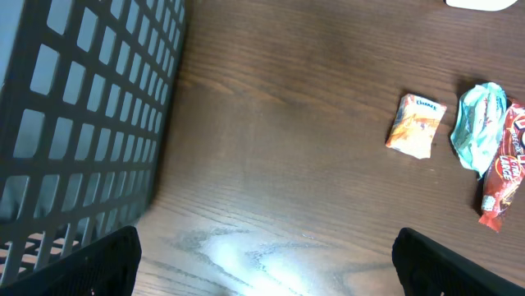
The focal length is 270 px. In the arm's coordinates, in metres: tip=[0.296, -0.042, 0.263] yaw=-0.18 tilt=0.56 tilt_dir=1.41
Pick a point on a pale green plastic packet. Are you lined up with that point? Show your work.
Pale green plastic packet: at (478, 131)
Spot straight below the gripper: (265, 194)
Gap right in the image ≈ 0.264 m
Gap up in the image ≈ 0.083 m
Image right, in the arm's axes = (cos(yaw), sin(yaw)) = (cos(-0.18), sin(-0.18)) = (0.984, -0.179)
Image up, in the arm's axes = (-sin(yaw), cos(yaw)) = (0.179, 0.984)
Move = gap right × image right + gap up × image up = 0.264 × (0.984, -0.179) + 0.083 × (0.179, 0.984) = (0.275, 0.034) m
Target = tip + move = (0.296, -0.042) + (0.275, 0.034) = (0.571, -0.008) m
Length of the move = √(0.275² + 0.034²) = 0.277 m
Lined up (within 0.02 m)? 0.277 ≥ 0.02, so no
